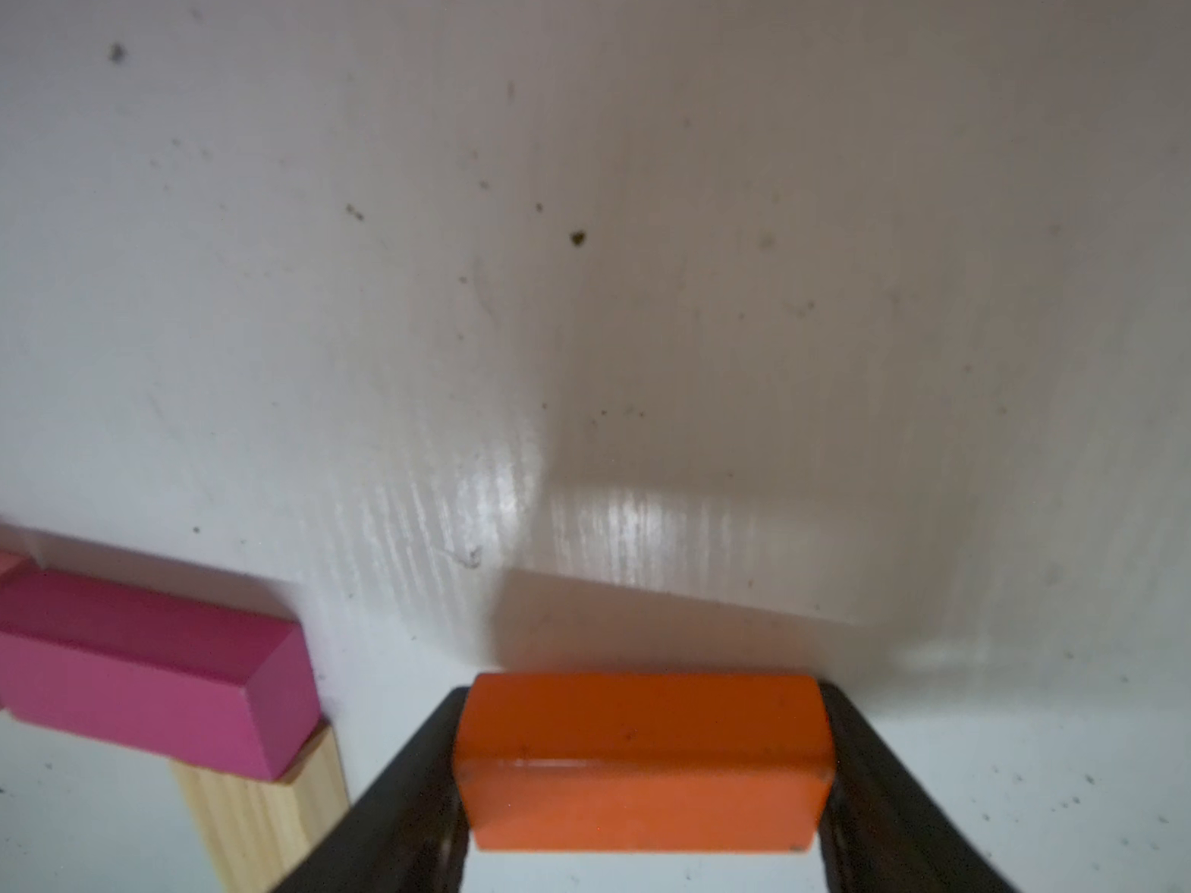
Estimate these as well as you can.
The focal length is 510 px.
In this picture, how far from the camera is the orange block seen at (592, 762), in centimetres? approx. 8.0 cm
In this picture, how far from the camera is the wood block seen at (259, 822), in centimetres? approx. 12.0 cm
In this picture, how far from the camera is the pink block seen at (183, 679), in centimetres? approx. 9.4 cm
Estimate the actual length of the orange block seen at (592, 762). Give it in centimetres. approx. 6.0 cm
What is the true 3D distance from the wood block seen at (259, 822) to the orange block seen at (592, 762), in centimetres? approx. 9.9 cm
